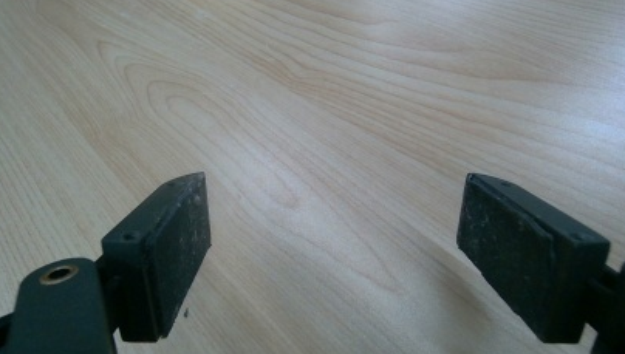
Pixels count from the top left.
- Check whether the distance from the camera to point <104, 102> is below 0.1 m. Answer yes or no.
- no
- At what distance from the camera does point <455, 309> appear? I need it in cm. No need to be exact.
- 10 cm from the camera.
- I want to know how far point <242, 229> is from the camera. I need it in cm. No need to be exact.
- Its depth is about 13 cm.
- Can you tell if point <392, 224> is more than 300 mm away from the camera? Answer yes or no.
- no
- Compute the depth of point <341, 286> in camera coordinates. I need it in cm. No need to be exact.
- It's 11 cm away.
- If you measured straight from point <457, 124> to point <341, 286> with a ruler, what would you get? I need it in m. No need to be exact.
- They're about 0.09 m apart.
